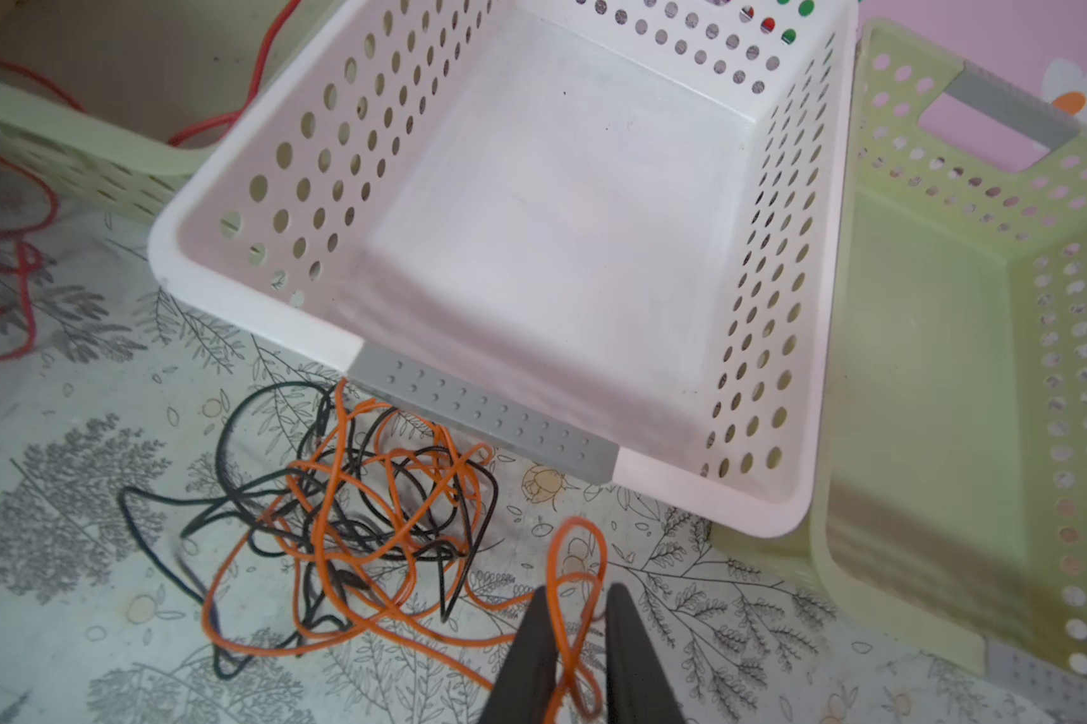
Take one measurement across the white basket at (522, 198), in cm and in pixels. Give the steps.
Actual size ~ 22.3 cm
Opposite edges: (172, 201), (833, 270)
Apparent size = sqrt((833 - 172)**2 + (270 - 201)**2) = 665 px
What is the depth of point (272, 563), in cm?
17.0
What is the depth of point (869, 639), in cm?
21.3
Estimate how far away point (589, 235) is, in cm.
24.8
